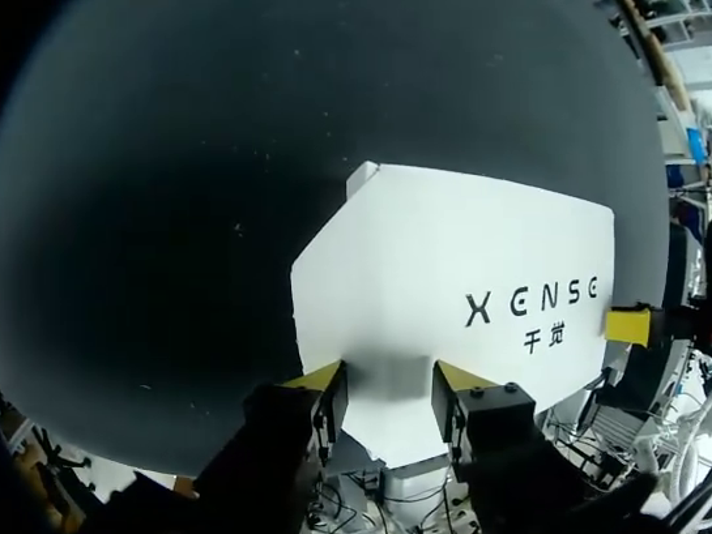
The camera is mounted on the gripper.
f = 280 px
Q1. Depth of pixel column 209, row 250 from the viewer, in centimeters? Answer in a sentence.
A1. Looking through the camera, pixel column 209, row 250 is about 12.4 centimeters away.

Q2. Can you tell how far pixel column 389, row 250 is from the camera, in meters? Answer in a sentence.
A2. Pixel column 389, row 250 has a depth from the camera of 0.105 meters.

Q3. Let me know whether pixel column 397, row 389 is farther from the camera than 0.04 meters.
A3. Yep

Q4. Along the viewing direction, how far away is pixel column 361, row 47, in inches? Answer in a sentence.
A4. From the viewpoint of this photo, pixel column 361, row 47 is 5.0 inches away.

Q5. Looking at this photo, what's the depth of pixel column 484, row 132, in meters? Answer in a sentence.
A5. From the viewpoint of this photo, pixel column 484, row 132 is 0.151 meters away.

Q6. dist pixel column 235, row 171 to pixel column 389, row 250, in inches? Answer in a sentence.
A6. The distance separating pixel column 235, row 171 and pixel column 389, row 250 is roughly 3.4 inches.

